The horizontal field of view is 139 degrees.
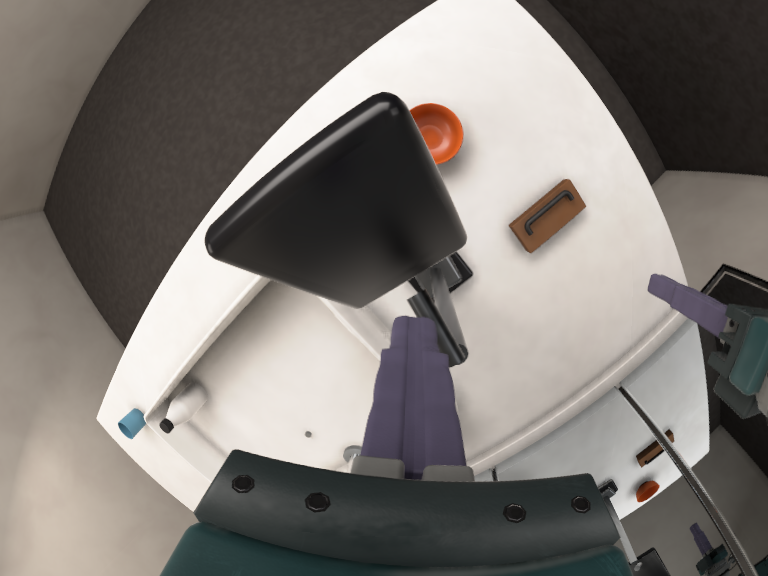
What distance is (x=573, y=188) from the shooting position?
459 millimetres

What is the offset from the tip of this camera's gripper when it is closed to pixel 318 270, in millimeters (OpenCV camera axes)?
(-56, -34, 26)

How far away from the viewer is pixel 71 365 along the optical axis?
1.347m

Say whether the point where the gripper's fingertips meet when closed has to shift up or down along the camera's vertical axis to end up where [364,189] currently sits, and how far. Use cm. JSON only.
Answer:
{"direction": "up", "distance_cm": 6.9}

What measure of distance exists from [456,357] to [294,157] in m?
0.183

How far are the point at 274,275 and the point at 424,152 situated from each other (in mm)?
106

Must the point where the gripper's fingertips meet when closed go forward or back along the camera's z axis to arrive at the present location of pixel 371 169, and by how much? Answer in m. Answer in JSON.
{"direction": "back", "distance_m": 0.031}

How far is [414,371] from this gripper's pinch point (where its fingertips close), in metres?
0.053

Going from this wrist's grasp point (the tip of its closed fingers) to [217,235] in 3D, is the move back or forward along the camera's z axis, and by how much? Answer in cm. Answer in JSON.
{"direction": "back", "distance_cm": 3.1}

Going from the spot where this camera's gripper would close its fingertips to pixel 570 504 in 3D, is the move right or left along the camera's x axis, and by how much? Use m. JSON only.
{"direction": "right", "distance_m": 0.022}

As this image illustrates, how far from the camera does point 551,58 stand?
0.410 metres

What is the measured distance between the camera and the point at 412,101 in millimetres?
466

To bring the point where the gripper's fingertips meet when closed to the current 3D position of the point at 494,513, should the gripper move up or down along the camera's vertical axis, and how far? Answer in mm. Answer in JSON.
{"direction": "down", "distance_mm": 19}

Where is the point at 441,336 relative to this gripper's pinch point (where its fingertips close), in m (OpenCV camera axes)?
(0.028, 0.014, 0.071)

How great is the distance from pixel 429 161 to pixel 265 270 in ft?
0.344

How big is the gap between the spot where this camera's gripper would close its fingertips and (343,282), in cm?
7.4

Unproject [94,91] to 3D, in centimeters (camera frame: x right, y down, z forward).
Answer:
(-205.3, -139.4, 124.6)

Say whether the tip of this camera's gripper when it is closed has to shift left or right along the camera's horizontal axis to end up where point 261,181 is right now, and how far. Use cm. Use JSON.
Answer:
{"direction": "left", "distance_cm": 7.1}

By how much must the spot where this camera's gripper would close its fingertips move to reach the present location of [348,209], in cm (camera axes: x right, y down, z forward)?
(-3.3, -6.2, -1.3)

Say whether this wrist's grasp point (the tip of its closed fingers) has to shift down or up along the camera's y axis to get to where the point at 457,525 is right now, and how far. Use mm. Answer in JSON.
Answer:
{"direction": "down", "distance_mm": 19}
